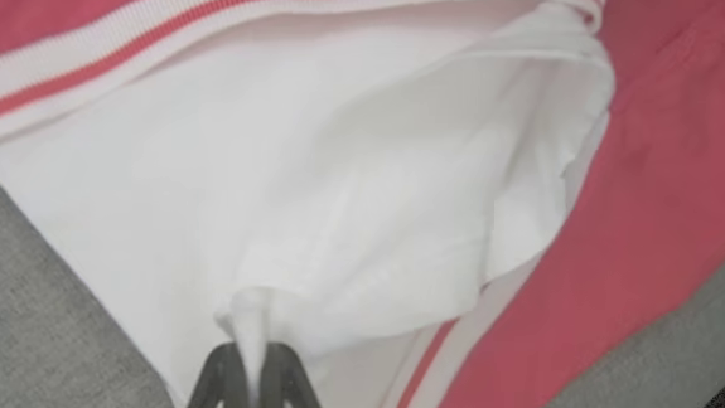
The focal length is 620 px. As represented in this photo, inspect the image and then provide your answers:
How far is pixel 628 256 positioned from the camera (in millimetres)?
214

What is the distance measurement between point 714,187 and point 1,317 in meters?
0.229

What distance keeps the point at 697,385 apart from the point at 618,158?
3.65 inches

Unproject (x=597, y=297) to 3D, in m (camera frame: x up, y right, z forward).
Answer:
(-0.031, 0.074, 0.208)

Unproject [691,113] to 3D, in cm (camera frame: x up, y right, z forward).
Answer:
(2.8, 10.8, 23.1)

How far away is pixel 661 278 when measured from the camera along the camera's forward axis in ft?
0.713

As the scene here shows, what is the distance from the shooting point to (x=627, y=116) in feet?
0.728

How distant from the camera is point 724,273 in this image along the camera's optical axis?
0.803 ft

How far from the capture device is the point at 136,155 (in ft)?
0.494

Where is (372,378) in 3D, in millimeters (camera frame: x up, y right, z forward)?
(-47, 3, 163)

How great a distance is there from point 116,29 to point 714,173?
197mm

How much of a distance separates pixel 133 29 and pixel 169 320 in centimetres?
7.4

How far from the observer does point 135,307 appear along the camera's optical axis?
148 millimetres

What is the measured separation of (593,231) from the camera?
211 millimetres

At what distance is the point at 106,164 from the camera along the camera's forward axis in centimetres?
14.9

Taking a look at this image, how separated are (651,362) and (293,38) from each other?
0.545 feet

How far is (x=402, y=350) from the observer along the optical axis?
0.561ft
